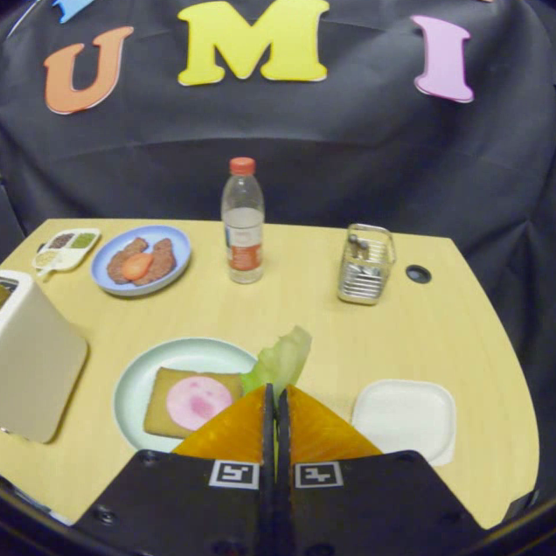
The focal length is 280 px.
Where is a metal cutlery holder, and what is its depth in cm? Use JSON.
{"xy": [365, 265], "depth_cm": 40.3}
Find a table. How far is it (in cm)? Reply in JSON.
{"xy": [483, 364], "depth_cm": 32.5}
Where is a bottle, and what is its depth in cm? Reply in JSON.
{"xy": [243, 223], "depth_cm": 39.5}
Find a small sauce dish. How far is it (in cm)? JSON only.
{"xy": [66, 247], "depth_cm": 51.9}
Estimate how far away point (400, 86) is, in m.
0.488
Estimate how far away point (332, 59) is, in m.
0.463
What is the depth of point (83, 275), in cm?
47.9
